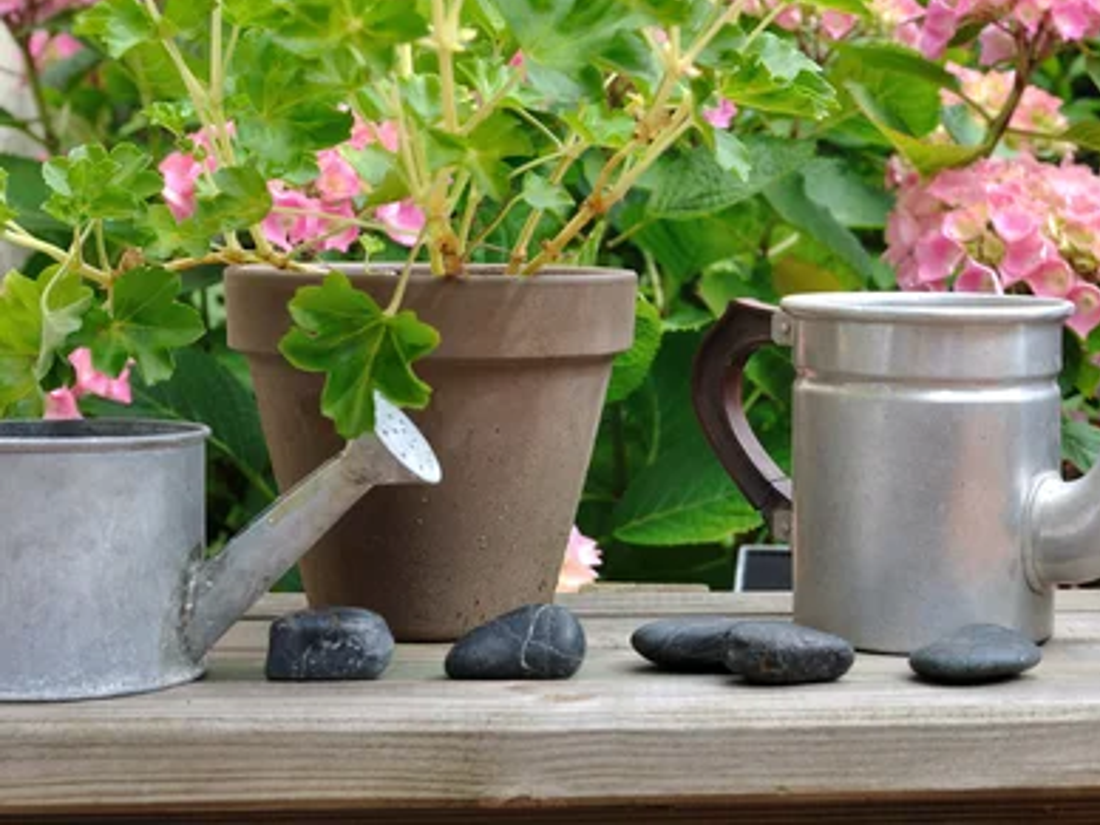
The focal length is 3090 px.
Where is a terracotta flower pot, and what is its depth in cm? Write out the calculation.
Location: (472, 426)
Edge pixels: (367, 608), (542, 273)
Size in the image = √((542 - 367)² + (608 - 273)²) = 378 px
Actual size ≈ 16.5 cm
Depth = focal length × actual size / size in the image = 3090 × 16.5 / 378 = 134.9 cm
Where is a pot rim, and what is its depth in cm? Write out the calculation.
Location: (440, 279)
Edge pixels: (225, 270), (633, 276)
Size in the image = √((633 - 225)² + (276 - 270)²) = 408 px
Actual size ≈ 18.1 cm
Depth = focal length × actual size / size in the image = 3090 × 18.1 / 408 = 137.1 cm
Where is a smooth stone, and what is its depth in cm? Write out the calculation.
Location: (520, 644)
Edge pixels: (443, 661), (582, 633)
Size in the image = √((582 - 443)² + (661 - 633)²) = 142 px
Actual size ≈ 5.9 cm
Depth = focal length × actual size / size in the image = 3090 × 5.9 / 142 = 128.4 cm
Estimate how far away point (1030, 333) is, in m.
1.33
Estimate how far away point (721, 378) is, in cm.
145.6
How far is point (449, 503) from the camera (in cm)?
134.4
